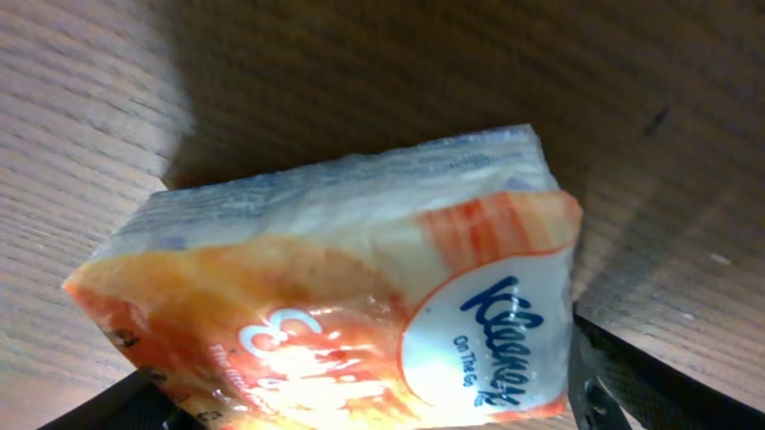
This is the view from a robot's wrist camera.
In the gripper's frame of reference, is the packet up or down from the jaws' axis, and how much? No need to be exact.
37 millimeters up.

